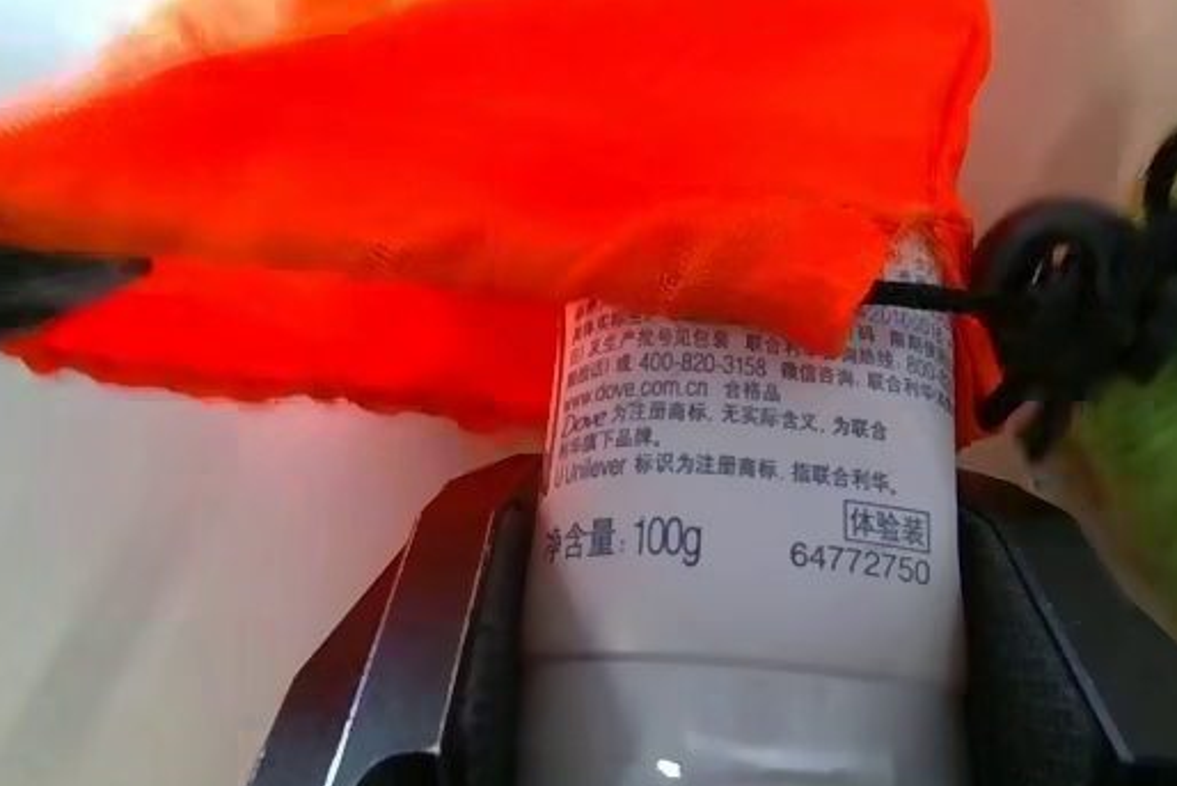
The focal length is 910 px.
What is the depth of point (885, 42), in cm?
8.9
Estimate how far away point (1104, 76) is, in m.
0.114
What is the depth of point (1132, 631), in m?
0.065
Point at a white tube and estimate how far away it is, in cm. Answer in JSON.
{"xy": [745, 603], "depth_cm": 6.9}
